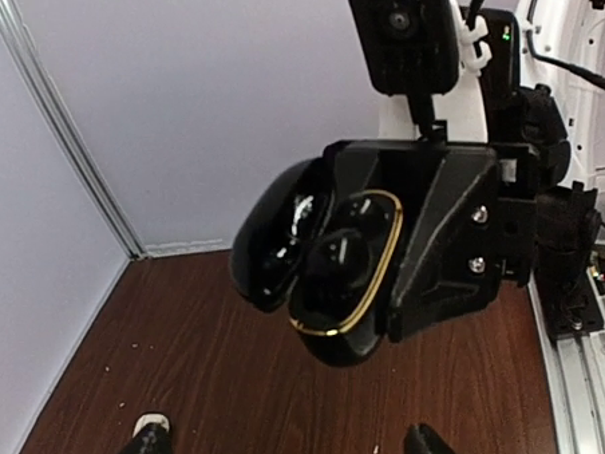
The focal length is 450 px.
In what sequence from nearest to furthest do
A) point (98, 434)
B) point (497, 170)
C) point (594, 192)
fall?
point (497, 170) → point (594, 192) → point (98, 434)

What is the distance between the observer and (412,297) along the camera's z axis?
12.9cm

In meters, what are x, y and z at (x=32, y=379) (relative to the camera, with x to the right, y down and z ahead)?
(-0.439, 0.254, 0.620)

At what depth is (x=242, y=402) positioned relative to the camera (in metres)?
0.52

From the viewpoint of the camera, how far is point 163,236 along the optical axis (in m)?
0.89

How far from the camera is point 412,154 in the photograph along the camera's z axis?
179 mm

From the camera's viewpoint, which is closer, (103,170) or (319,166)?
(319,166)

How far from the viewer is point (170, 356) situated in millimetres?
617

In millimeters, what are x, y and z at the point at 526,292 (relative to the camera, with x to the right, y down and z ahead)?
(281, 83, 515)

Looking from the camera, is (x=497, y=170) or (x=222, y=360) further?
(x=222, y=360)

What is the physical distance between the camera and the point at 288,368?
1.783 feet

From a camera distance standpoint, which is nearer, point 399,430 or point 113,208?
point 399,430

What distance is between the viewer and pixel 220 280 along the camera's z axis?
2.393ft

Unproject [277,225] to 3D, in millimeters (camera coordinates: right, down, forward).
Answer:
(-7, 0, 128)

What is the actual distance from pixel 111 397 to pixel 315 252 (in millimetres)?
601

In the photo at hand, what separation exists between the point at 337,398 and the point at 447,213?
1.307 ft

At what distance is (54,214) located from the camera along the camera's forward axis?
2.390 feet

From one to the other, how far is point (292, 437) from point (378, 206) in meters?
0.41

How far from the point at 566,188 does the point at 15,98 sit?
83.7cm

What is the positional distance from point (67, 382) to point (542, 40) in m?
0.77

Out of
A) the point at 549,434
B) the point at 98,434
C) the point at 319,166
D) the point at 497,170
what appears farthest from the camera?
the point at 98,434

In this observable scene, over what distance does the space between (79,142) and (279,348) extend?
21.55 inches

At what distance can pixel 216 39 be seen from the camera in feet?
2.05
